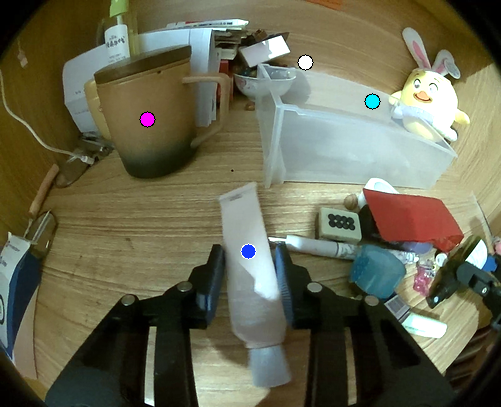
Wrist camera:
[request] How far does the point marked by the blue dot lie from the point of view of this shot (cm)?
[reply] Approximately 12 centimeters.
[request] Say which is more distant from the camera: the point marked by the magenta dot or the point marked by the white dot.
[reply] The point marked by the white dot.
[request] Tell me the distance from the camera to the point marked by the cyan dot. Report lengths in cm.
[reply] Approximately 24 centimeters.
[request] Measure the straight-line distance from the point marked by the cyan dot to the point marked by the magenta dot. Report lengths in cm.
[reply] Approximately 32 centimeters.
